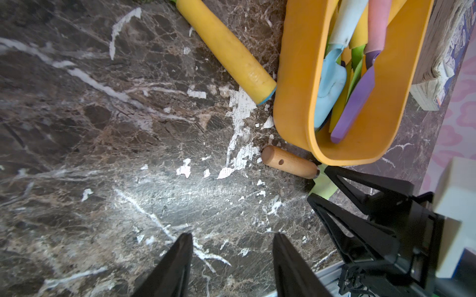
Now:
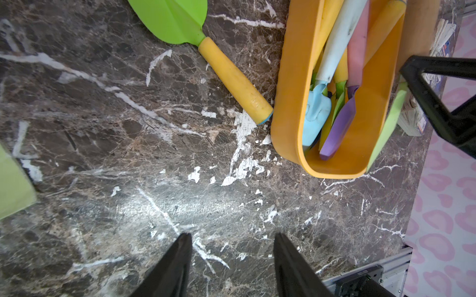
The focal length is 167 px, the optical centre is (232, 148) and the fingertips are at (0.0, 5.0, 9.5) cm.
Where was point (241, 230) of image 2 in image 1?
[242, 225]
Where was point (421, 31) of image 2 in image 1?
out of view
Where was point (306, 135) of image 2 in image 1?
[317, 114]
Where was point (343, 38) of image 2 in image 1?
out of view
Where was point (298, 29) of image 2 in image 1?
out of view
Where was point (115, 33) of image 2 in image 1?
out of view
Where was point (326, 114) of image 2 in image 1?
[340, 88]
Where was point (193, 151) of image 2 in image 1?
[180, 141]
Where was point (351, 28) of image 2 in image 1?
out of view
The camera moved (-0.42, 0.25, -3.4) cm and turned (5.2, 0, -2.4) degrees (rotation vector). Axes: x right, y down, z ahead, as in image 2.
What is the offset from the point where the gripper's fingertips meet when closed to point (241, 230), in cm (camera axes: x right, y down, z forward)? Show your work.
In image 1: (242, 225)
Lens distortion: small
Corrected for the turn = (242, 225) rotated by (-5.2, 0, 2.4) degrees = (239, 245)
Parallax in y = 245 − 230 = 15 px
Pixels from centre = 245 − 148 = 97 px
Depth = (focal length × move down − pixels from centre × move ahead) / parallax = (167 × 0.25 − 97 × (-3.4)) / 15 = (41.75 − (-329.8)) / 15 = 371.55 / 15 = 24.8 cm
Right of the camera ≈ 1.4 cm
Down from the camera ≈ 11.5 cm
From the fingertips = (right, down, depth) − fingertips = (1.4, 11.5, 24.8) − (0.0, 5.0, 9.5) = (1.4, 6.5, 15.3) cm
Would the fingertips close on that exact spot? no
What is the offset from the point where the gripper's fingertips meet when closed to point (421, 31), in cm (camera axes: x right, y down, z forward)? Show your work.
In image 1: out of view, so can't triangulate
Depth ≈ 16.5 cm
Right of the camera ≈ 18.8 cm
Down from the camera ≈ -10.8 cm
From the fingertips = (right, down, depth) − fingertips = (18.8, -10.8, 16.5) − (0.0, 5.0, 9.5) = (18.8, -15.8, 7.0) cm
Would the fingertips close on that exact spot? no
